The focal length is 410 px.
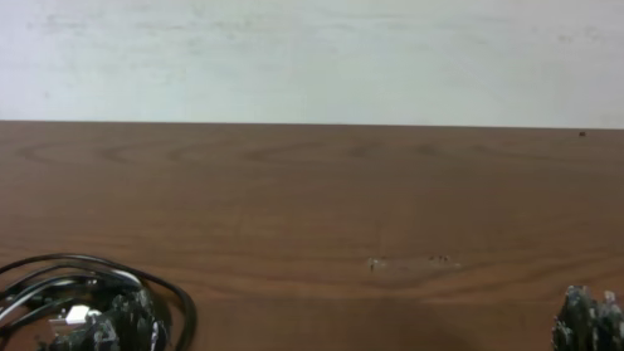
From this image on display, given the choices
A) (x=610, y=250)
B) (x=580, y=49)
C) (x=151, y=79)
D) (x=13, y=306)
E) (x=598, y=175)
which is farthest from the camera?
(x=151, y=79)

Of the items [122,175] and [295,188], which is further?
[122,175]

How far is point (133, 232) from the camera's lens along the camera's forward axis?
1.336ft

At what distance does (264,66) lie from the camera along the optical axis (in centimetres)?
58.7

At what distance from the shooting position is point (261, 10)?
1.813ft

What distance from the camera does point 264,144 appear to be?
1.875 ft

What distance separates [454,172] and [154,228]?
0.341m

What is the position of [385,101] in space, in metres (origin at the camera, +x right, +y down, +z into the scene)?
(0.108, -0.108, 0.593)

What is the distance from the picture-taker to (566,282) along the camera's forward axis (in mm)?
320

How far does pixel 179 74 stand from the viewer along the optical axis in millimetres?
606

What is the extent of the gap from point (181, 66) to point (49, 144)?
0.210 m

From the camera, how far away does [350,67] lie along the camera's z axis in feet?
1.887

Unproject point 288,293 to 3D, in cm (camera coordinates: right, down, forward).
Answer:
(-1.8, 9.5, 32.8)

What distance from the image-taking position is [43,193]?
1.565ft

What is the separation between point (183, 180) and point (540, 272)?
38.9 cm

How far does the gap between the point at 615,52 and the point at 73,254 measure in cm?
68.7

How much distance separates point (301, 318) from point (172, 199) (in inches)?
8.82

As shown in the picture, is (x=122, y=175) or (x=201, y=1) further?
(x=201, y=1)

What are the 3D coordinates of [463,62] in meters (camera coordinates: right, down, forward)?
(0.211, -0.157, 0.555)

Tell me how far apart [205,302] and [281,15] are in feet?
1.276

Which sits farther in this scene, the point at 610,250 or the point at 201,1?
the point at 201,1

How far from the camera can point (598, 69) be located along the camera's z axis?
1.771ft

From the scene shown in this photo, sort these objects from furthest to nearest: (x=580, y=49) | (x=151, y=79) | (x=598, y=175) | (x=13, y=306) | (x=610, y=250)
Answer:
(x=151, y=79)
(x=580, y=49)
(x=598, y=175)
(x=610, y=250)
(x=13, y=306)
